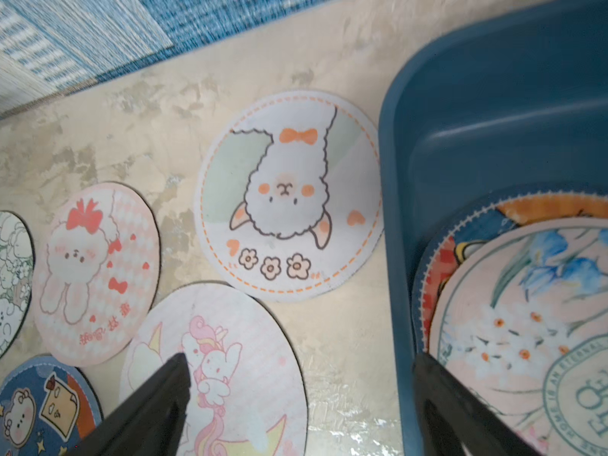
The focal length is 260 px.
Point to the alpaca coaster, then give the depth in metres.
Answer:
[288, 193], 0.225 metres

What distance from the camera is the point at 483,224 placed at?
0.18 meters

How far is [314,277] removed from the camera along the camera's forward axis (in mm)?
208

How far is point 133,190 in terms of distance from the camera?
0.906 ft

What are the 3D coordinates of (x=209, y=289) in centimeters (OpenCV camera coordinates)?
(-8.5, 5.1, 23.1)

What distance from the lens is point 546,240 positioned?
6.34 inches

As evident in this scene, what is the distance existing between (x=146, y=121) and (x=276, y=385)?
291 millimetres

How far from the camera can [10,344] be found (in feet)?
0.95

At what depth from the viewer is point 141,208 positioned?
0.27 meters

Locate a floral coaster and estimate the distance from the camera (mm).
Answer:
(553,316), 152 mm

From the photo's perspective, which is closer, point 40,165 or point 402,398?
point 402,398

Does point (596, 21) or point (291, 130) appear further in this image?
point (291, 130)

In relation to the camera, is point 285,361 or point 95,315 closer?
point 285,361

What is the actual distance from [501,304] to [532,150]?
0.10 m

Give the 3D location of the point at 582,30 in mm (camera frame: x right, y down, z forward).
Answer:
(143, -95, 132)

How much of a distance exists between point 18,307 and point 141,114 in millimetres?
254

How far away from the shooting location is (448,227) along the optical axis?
0.18 m

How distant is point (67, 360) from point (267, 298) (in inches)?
8.94

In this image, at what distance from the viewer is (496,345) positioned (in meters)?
0.16
